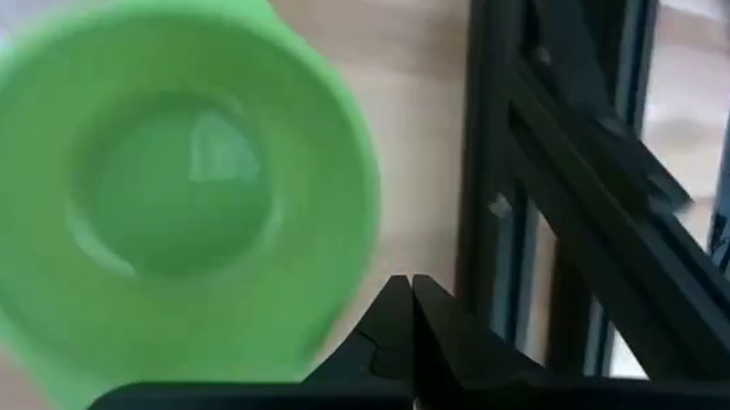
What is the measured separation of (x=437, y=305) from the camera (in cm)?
8.5

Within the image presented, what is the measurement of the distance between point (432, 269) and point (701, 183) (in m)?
0.220

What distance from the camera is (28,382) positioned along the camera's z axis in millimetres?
107

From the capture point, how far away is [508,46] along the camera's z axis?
0.504 feet

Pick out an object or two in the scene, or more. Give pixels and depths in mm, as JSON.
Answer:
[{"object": "black frame rails", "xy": [506, 219], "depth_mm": 170}, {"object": "green cup", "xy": [185, 206], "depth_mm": 117}]

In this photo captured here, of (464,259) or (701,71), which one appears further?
(701,71)

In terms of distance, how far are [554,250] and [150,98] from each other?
18.3 cm

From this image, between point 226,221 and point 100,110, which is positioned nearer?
point 100,110

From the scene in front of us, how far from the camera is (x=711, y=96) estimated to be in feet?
0.858

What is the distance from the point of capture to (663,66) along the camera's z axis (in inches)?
9.02

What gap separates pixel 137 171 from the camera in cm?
11.1

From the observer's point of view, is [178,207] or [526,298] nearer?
[178,207]

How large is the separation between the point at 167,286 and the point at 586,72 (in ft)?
0.509

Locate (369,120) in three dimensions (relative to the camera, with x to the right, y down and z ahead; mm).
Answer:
(2, -28, 145)

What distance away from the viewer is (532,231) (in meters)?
0.183

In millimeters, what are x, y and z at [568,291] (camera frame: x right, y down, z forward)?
(102, 44, 215)

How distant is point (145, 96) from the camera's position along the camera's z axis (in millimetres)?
107
